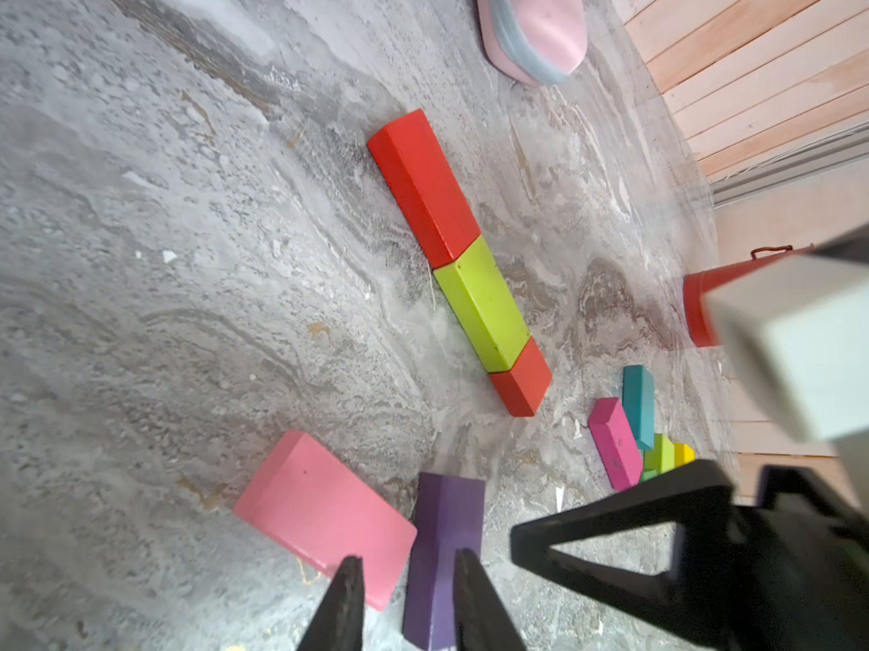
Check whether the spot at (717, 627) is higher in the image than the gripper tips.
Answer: no
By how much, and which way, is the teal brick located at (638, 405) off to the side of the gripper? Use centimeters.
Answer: right 18.2cm
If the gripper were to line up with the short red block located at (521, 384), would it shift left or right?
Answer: right
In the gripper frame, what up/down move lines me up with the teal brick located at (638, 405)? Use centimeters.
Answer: down 8.8cm
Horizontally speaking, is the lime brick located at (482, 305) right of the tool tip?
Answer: yes
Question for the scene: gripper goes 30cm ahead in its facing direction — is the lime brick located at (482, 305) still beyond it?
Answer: no
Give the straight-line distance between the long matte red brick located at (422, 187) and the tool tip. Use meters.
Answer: 0.137m
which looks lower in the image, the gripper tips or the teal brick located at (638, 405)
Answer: the gripper tips
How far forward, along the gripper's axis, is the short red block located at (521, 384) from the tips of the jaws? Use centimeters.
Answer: 10.7cm
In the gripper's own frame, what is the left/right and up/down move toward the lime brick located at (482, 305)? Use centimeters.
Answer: right 3.5cm, then up 2.1cm
